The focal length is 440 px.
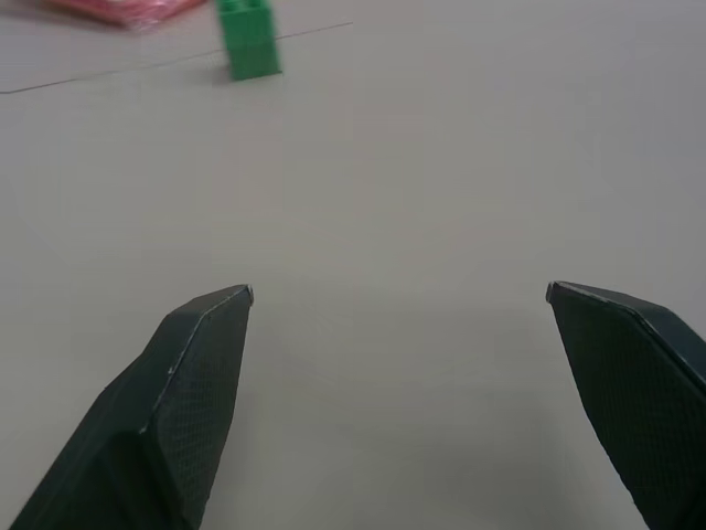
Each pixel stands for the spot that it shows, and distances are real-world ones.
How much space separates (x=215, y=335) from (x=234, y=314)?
1.0cm

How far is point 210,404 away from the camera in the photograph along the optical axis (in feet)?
0.237

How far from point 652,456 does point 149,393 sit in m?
0.075

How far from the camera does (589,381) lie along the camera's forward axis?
8.3cm

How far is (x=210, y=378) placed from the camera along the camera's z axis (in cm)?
7.3

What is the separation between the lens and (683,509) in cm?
6.1

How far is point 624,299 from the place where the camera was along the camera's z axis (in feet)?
0.258

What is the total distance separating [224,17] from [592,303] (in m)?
0.231

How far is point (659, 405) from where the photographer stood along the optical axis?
0.065 meters

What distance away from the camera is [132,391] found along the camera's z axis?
0.060 meters

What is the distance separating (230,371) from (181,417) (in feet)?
0.065

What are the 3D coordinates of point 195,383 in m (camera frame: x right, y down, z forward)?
(-0.025, 0.018, 0.068)

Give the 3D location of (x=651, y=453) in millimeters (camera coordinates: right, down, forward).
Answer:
(46, 29, 66)

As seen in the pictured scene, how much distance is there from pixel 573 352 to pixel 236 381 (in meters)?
0.068

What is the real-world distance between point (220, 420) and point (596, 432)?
69 mm

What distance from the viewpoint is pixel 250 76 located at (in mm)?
242

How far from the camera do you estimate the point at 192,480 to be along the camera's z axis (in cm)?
6.4

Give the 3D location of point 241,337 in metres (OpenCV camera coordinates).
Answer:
(-0.023, 0.014, 0.089)
